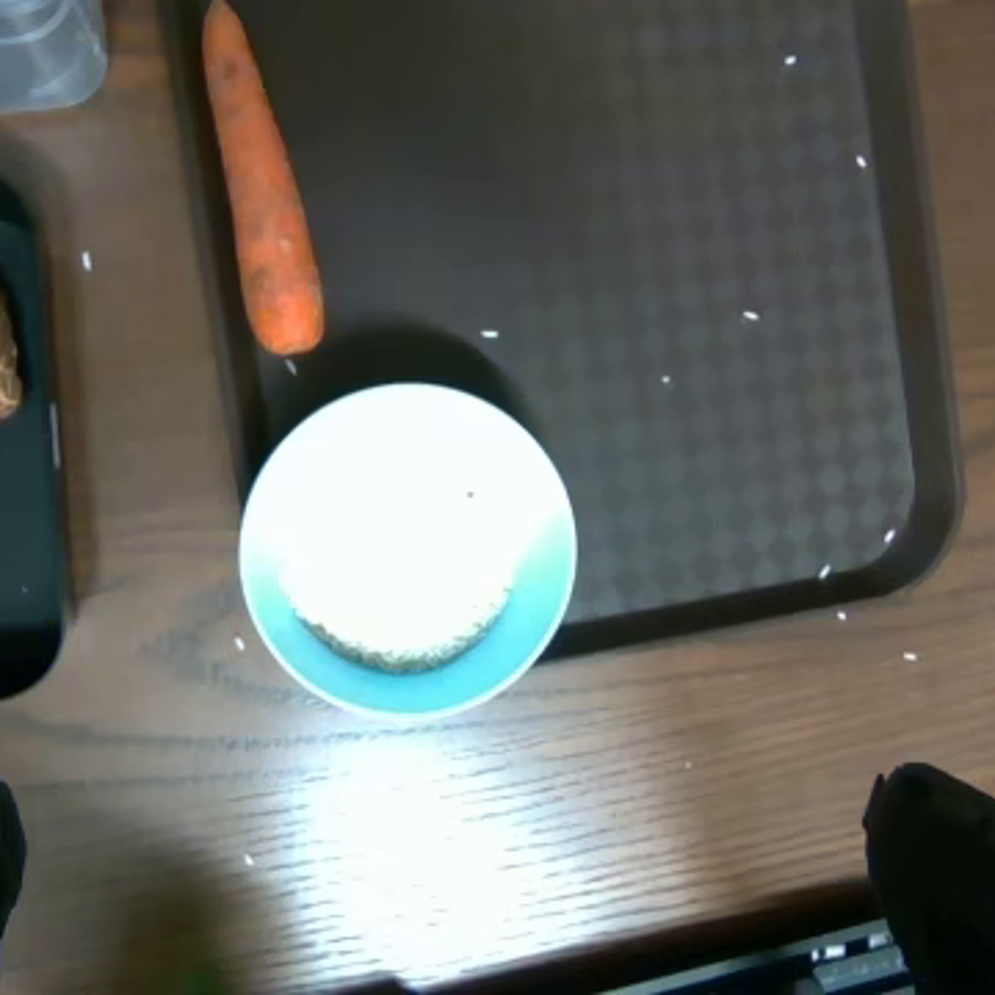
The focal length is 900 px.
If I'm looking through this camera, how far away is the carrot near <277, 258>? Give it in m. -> 0.329
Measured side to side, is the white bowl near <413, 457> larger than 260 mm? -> No.
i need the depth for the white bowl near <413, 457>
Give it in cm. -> 34.9
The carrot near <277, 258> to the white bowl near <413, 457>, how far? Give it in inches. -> 3.5
